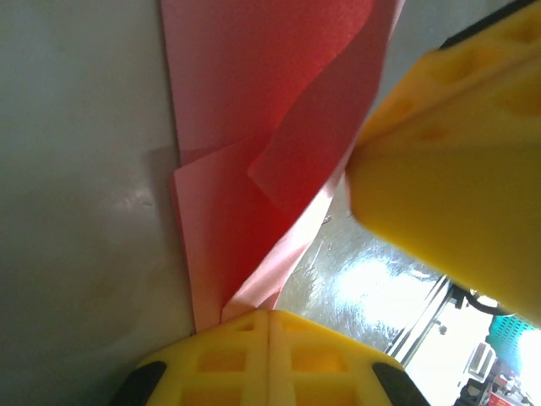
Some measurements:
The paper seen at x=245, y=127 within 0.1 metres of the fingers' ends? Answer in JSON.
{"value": true}
